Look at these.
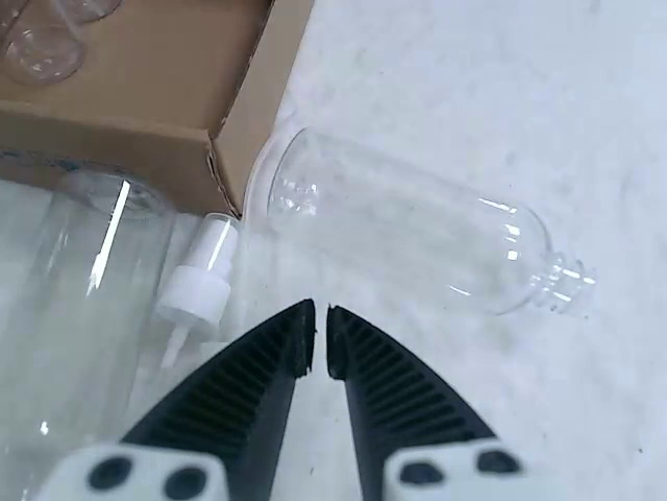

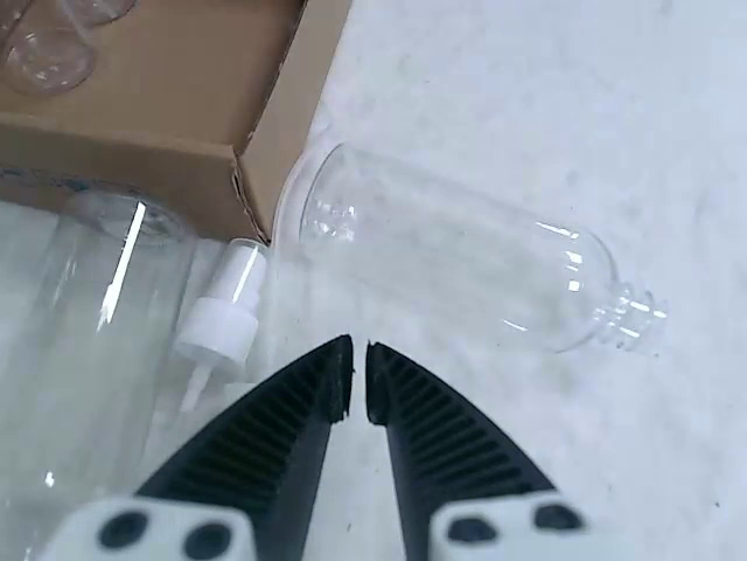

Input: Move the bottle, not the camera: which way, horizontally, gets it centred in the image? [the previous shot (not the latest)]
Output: left
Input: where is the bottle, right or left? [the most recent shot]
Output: right
